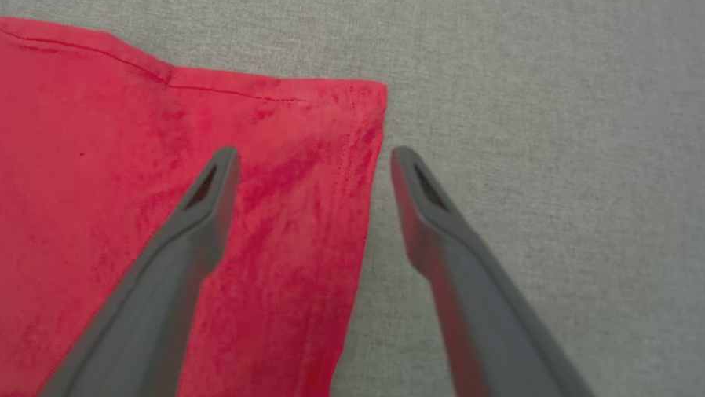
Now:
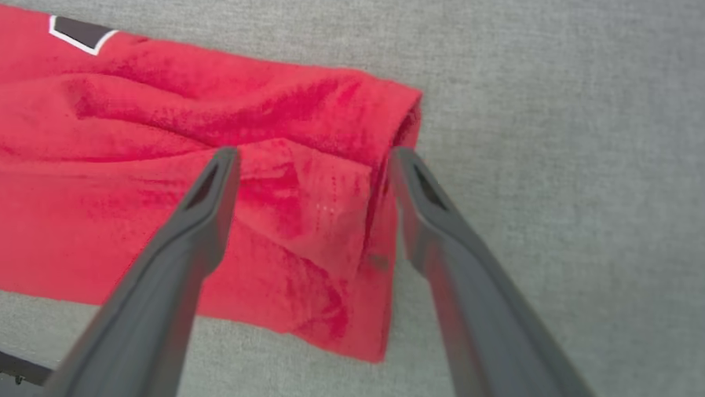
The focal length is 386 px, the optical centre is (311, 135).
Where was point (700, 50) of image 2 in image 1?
[592, 316]
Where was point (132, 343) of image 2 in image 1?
on the gripper
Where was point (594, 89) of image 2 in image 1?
hidden
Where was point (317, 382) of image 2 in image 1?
out of view
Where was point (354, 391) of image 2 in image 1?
out of view
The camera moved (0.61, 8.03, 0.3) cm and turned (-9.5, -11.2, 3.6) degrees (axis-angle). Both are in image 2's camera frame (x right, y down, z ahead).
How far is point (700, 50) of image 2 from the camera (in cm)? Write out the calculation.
In image 1: (592, 316)
Lens distortion: too large to triangulate
Estimated depth ≈ 15.0 cm
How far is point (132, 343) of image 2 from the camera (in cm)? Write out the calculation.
In image 1: it moves with the camera, so can't triangulate
Estimated depth ≈ 5.8 cm
